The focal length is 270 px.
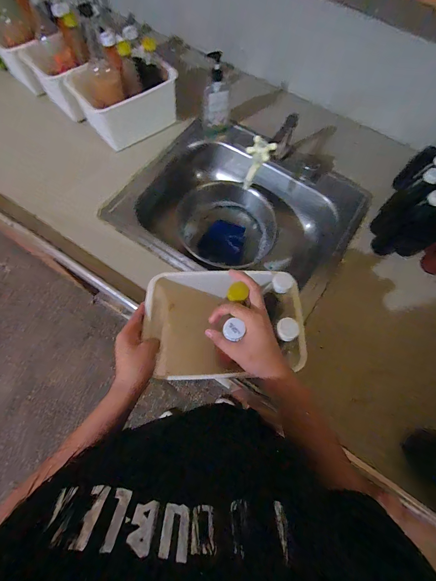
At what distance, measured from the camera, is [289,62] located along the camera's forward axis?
3.290 feet

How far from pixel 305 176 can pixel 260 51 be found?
56.5 cm

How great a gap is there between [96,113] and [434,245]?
940mm

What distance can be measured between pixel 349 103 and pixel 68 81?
0.951 m

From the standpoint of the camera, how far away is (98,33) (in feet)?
2.118

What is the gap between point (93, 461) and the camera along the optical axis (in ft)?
1.200

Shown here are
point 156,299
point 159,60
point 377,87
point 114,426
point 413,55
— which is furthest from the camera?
point 377,87

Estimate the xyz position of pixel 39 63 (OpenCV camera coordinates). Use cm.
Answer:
(-48.6, -61.9, 73.3)

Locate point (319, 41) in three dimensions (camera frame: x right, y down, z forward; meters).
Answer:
(0.354, -0.867, 0.937)

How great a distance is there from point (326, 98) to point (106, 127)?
0.834m

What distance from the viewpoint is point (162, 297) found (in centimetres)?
50.3

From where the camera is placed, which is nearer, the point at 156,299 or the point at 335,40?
the point at 156,299

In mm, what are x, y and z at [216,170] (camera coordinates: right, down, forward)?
(-4, -394, 883)

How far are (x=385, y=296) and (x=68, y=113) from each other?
1.042 metres

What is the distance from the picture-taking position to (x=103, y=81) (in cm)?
72.5

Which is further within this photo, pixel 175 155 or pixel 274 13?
pixel 274 13

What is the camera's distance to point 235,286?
406mm

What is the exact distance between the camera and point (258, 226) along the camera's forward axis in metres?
0.864

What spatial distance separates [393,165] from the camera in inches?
30.58

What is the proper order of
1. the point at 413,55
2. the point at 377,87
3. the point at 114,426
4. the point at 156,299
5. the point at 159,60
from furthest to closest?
the point at 377,87, the point at 413,55, the point at 159,60, the point at 156,299, the point at 114,426

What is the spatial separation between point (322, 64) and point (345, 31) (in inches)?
3.98

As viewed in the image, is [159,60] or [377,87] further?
[377,87]

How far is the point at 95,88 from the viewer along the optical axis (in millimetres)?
735
